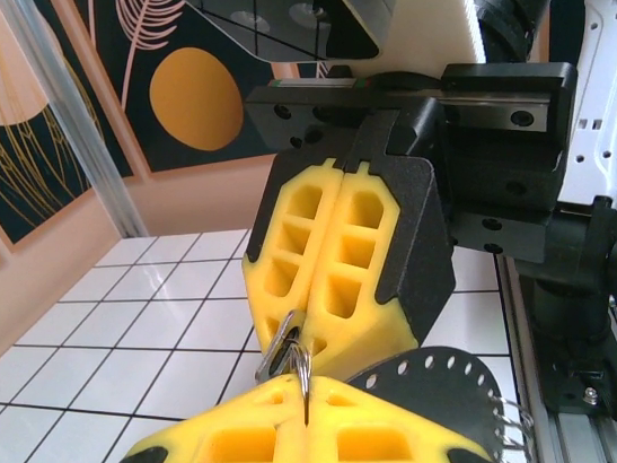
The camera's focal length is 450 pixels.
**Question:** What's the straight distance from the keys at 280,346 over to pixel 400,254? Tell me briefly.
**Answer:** Somewhere around 40 mm.

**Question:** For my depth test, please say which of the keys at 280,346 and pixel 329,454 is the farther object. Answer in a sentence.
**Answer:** I'd go with the keys at 280,346.

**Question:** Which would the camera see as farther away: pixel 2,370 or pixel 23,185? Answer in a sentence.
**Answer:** Pixel 23,185 is the farther one.

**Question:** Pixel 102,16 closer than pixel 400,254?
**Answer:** No.

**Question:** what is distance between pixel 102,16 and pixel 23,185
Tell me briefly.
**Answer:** About 316 mm, straight-line.

